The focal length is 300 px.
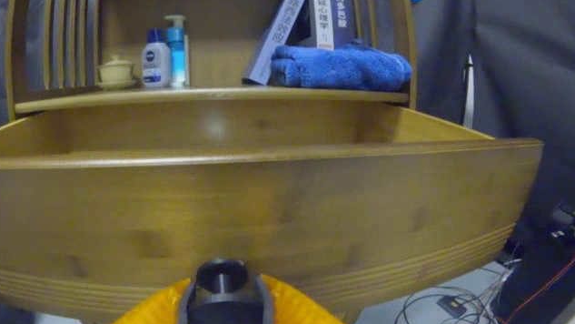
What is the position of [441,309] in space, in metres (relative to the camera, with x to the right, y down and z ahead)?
(0.580, 0.577, 0.822)

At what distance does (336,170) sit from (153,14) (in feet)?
2.116

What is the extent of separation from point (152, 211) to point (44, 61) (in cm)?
41.6

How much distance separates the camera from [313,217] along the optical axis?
0.142m

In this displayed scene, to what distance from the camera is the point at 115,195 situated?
0.372 feet

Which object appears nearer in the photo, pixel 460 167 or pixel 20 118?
pixel 460 167

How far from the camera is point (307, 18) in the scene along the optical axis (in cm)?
52.7

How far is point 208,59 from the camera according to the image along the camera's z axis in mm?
615

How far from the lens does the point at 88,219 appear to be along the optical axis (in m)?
0.113

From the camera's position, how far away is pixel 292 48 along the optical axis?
0.367m

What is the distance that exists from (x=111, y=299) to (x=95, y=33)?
2.107 ft

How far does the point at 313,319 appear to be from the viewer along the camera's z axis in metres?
0.098

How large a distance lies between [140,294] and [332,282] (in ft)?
0.356

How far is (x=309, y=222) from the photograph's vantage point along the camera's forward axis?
142 millimetres

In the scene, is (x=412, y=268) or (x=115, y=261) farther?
(x=412, y=268)

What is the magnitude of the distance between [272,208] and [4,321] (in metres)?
0.959

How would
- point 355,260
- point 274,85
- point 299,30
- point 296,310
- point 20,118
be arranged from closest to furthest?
point 296,310 → point 355,260 → point 20,118 → point 274,85 → point 299,30

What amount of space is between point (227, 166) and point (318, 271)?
8.6 centimetres

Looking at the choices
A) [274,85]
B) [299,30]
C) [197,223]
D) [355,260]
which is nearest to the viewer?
[197,223]

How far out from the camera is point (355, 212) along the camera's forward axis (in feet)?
0.484

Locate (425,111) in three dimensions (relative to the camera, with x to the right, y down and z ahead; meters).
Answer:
(0.484, -0.193, 0.939)

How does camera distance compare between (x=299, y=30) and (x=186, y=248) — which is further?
(x=299, y=30)

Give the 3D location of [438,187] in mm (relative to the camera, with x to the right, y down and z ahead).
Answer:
(90, 17, 160)
